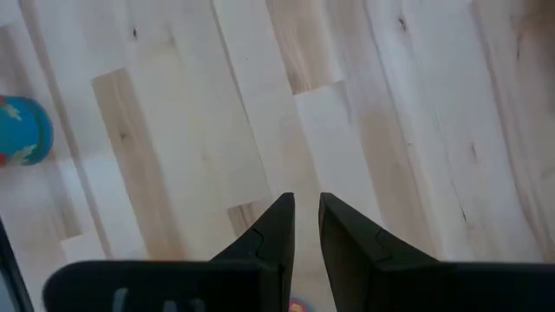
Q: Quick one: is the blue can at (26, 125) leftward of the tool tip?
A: yes
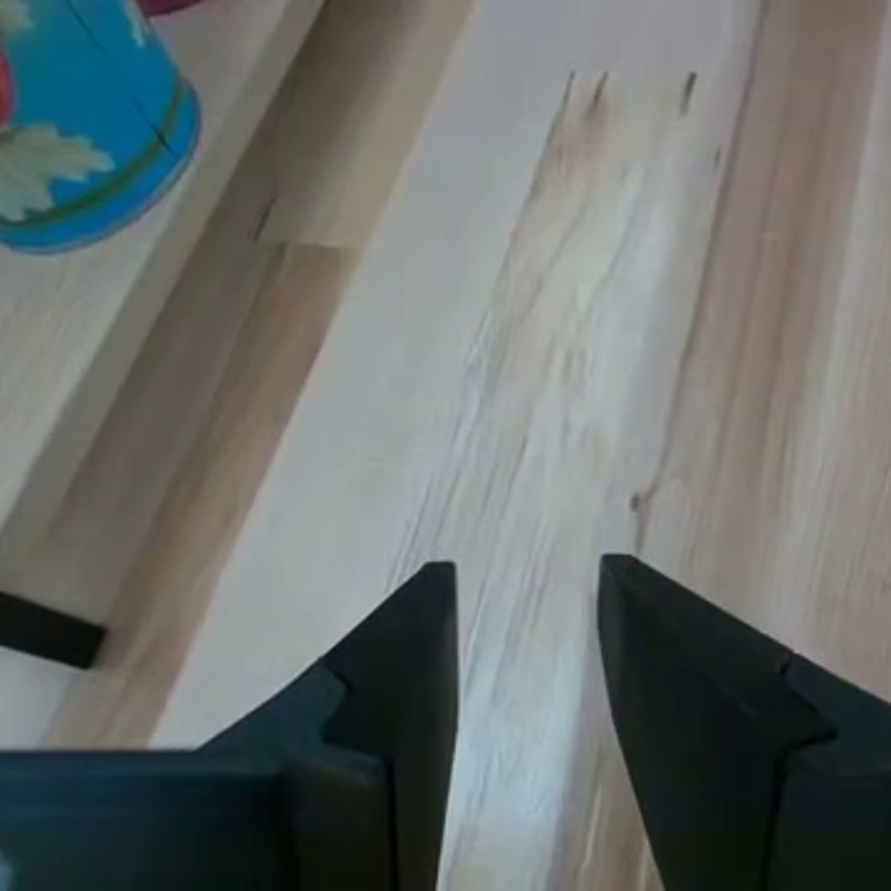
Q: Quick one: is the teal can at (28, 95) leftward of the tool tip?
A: yes
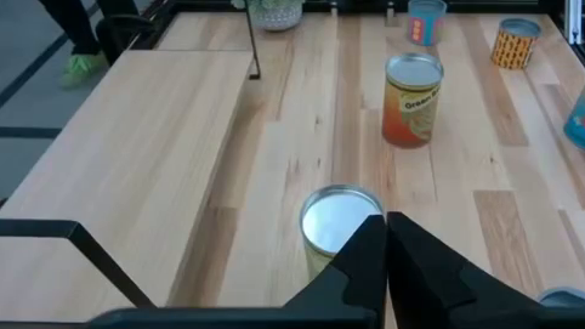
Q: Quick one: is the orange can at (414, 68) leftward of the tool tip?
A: no
